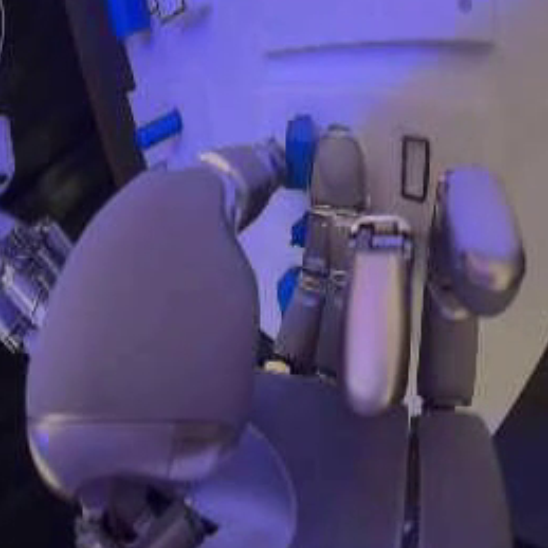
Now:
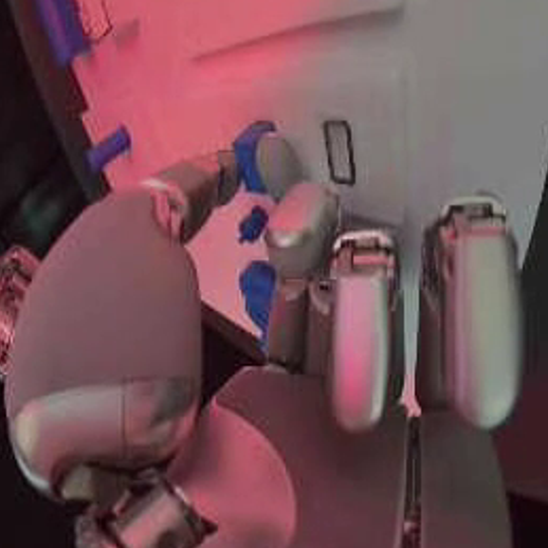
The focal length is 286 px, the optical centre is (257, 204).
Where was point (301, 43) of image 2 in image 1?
[390, 58]
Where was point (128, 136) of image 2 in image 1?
[180, 120]
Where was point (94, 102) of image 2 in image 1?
[144, 82]
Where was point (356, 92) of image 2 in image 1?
[439, 114]
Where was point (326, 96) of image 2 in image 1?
[409, 113]
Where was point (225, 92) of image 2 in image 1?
[300, 92]
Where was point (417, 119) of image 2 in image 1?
[491, 150]
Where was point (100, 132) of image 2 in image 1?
[150, 112]
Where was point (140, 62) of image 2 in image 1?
[207, 48]
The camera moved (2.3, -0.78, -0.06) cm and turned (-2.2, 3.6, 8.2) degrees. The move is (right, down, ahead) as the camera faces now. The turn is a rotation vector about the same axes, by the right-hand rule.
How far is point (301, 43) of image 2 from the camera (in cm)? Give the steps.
Same point in image 1: (390, 58)
Lens distortion: too large to triangulate
Depth ≈ 10.6 cm
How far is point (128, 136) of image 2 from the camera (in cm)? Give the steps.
Same point in image 1: (180, 120)
Lens distortion: too large to triangulate
Depth ≈ 22.8 cm
